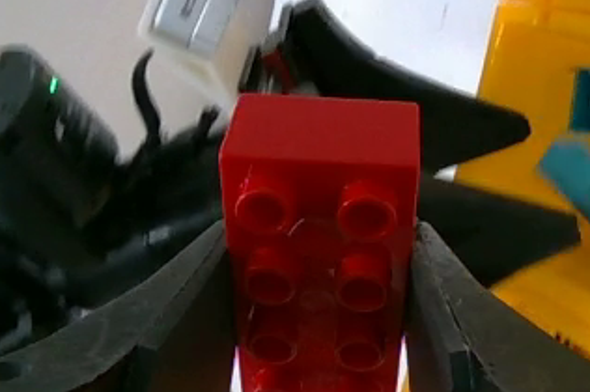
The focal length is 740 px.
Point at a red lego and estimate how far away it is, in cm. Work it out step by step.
Location: (320, 172)
Endpoints: (229, 251), (408, 263)
Apparent size = sqrt((408 - 229)^2 + (263 - 251)^2) = 179 px
Real size ≈ 3.0 cm
Depth = focal length * real size / apparent size = 740 * 3.0 / 179 = 12.4 cm
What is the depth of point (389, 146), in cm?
11.6
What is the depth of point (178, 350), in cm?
9.2
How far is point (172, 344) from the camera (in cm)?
8.9
